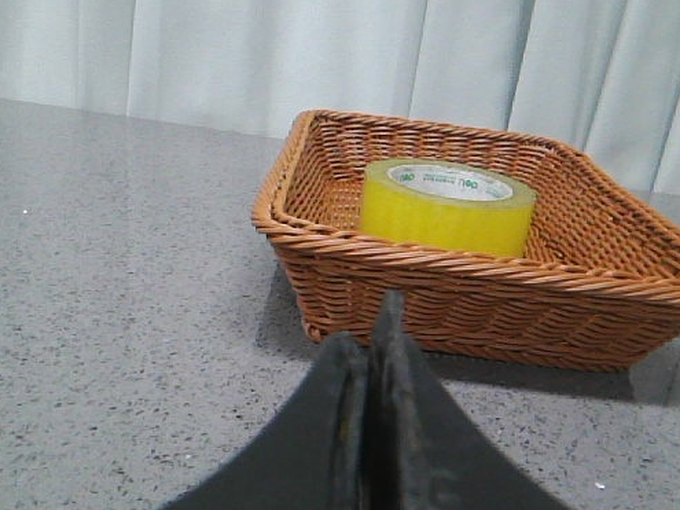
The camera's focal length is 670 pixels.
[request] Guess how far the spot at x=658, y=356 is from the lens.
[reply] Roughly 15.0 inches from the viewpoint.
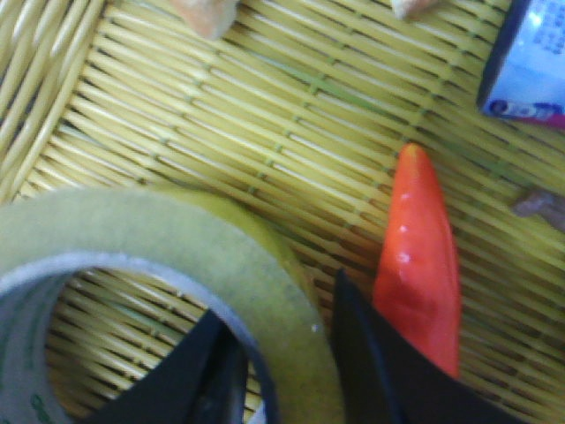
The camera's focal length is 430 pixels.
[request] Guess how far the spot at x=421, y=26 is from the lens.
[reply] Roughly 5.6 inches from the viewpoint.
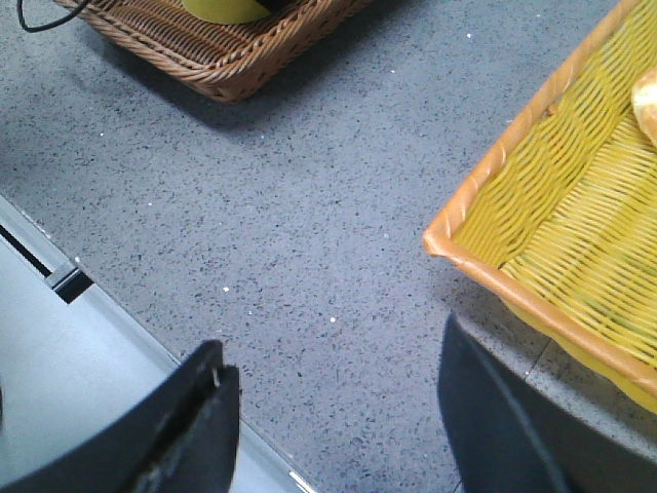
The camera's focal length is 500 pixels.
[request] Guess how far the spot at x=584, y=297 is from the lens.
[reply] Roughly 11.9 inches from the viewpoint.
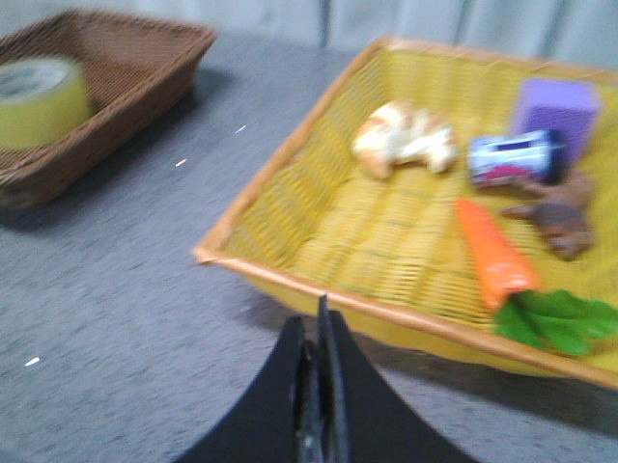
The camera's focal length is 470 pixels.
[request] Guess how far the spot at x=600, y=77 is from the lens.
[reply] Roughly 19.0 inches from the viewpoint.
